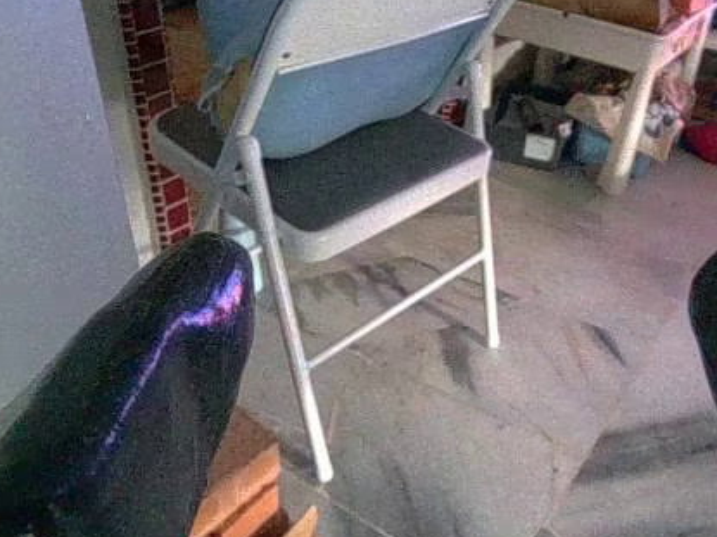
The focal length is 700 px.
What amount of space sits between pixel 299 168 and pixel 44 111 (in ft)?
1.34

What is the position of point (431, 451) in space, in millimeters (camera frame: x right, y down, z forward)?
(109, 273, 1048)

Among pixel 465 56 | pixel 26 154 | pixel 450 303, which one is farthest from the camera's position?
pixel 450 303

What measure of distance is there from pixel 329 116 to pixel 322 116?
0.57 inches

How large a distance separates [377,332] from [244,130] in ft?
1.90

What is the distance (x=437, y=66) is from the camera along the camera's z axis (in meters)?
1.00

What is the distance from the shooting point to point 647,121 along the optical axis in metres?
1.62

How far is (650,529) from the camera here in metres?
0.94

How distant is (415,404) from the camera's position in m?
1.12

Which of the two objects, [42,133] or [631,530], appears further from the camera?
[631,530]

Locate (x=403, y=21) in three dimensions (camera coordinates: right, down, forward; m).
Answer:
(0.052, -0.283, 0.792)

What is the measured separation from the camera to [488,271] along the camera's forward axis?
1.16 m

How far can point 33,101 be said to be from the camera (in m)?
0.53

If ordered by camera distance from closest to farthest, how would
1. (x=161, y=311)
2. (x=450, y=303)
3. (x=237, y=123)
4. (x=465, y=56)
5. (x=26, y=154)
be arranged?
(x=161, y=311)
(x=26, y=154)
(x=237, y=123)
(x=465, y=56)
(x=450, y=303)

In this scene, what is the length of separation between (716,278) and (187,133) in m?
0.93

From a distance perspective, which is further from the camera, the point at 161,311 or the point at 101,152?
the point at 101,152

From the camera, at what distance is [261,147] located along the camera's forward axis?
83.9 cm

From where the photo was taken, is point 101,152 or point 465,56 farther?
point 465,56

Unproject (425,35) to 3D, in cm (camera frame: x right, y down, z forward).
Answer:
(8.6, -29.7, 87.9)

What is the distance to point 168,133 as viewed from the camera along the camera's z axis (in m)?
0.97

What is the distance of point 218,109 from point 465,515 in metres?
0.62

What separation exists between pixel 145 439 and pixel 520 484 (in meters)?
1.01

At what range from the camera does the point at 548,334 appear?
125.9 cm
